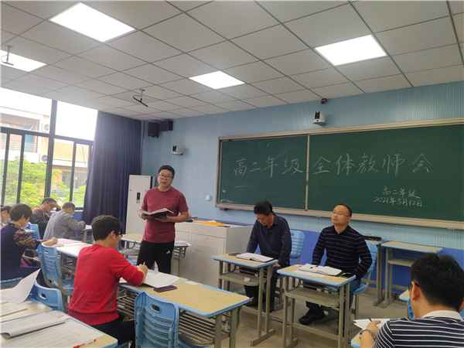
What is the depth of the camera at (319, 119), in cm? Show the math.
Edge pixels: (319, 110), (319, 125)
Actual span ~ 22.5 cm
Apparent span = 125 - 110 = 15 px
Focal length ~ 330 px
Distance from the camera = focal length * actual span / apparent span = 330 * 22.5 / 15 = 495.0 cm
